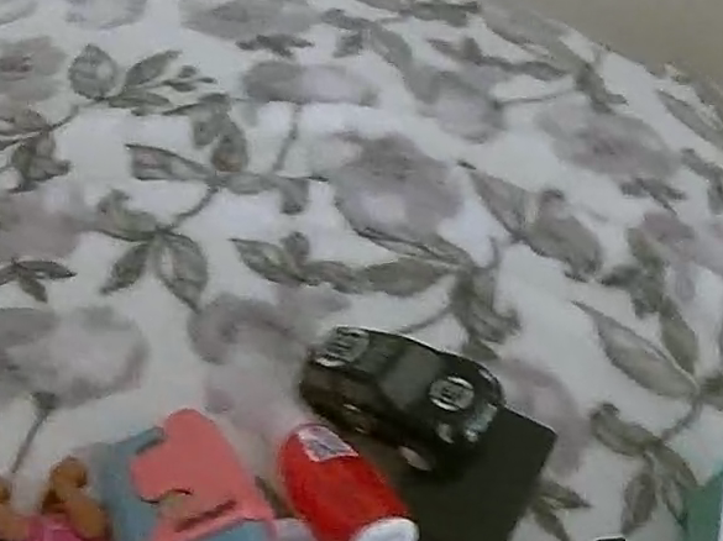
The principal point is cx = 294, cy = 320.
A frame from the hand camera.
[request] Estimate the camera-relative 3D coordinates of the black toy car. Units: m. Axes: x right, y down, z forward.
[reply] (0.033, 0.015, 0.227)
